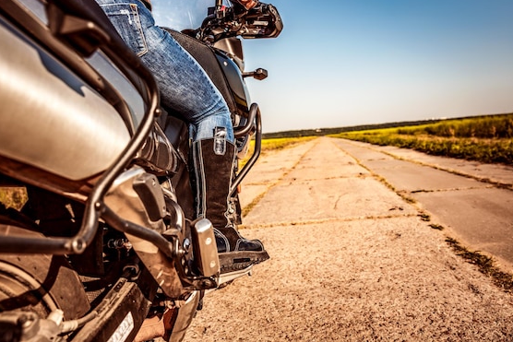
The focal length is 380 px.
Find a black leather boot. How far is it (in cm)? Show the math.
Position in the image: (218, 204)
Edges: (202, 139), (241, 269)
Apparent size = sqrt((241 - 202)^2 + (269 - 139)^2) = 136 px
Physical size ≈ 37.0 cm
Depth = focal length * physical size / apparent size = 380 * 37.0 / 136 = 103.4 cm
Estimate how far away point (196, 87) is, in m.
0.96
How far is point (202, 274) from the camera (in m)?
0.83
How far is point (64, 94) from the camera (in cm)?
51.0
